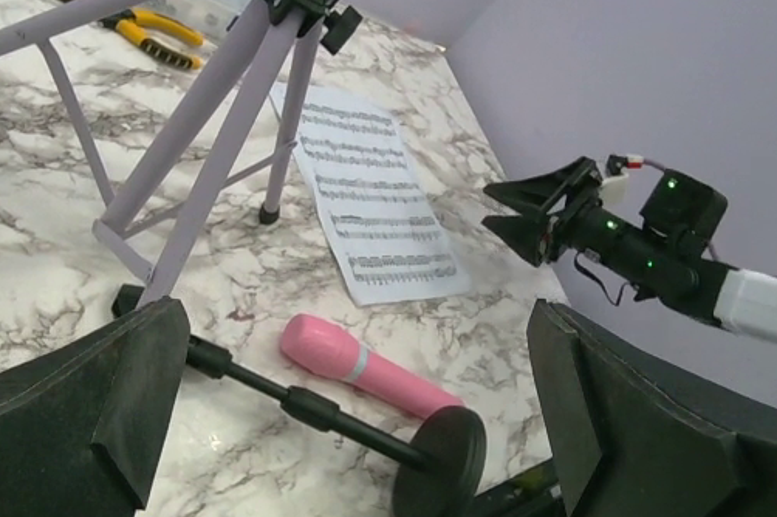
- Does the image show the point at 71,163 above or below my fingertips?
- above
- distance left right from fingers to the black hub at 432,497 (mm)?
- right: 44 millimeters
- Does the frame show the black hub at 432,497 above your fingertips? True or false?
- false
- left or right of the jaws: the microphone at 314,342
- left
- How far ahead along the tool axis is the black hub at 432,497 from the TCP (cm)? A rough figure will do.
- 6 centimeters
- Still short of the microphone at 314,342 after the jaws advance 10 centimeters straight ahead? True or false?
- true
